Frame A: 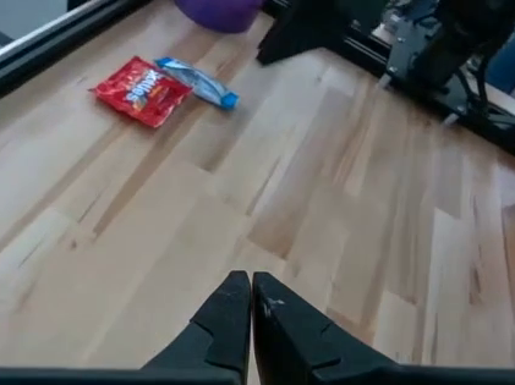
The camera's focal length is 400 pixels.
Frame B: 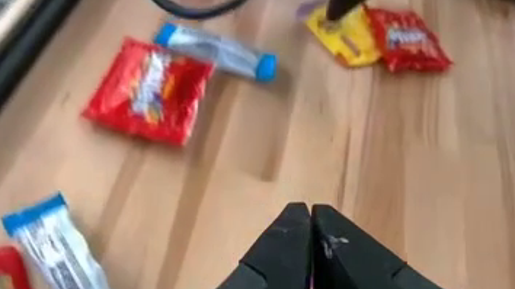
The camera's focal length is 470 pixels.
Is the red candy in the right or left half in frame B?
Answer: left
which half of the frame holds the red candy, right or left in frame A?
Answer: left
